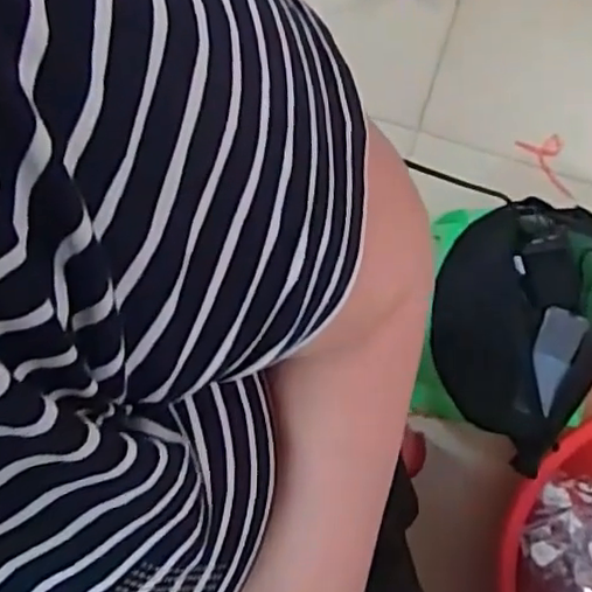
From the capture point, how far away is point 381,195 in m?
0.28

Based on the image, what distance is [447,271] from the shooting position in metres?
0.87

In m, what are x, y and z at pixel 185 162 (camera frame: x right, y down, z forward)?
(-0.023, -0.029, 0.158)

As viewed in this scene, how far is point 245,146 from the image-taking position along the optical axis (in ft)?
0.57

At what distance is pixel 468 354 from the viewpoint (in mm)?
873

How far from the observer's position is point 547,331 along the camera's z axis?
83.8cm

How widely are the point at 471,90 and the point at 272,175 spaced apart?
0.98 metres

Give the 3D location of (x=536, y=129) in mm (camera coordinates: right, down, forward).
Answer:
(365, -256, 1072)

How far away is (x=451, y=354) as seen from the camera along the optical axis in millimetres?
879

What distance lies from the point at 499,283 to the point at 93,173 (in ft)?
2.51

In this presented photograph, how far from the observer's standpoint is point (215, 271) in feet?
0.59

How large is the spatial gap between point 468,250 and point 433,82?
35.4 cm

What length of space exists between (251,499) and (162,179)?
0.14 meters

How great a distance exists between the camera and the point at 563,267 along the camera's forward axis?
2.714 feet

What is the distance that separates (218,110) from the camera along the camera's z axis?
0.16 metres

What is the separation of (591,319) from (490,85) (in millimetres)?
424

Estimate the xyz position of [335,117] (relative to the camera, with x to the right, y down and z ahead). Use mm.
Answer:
(12, -56, 223)
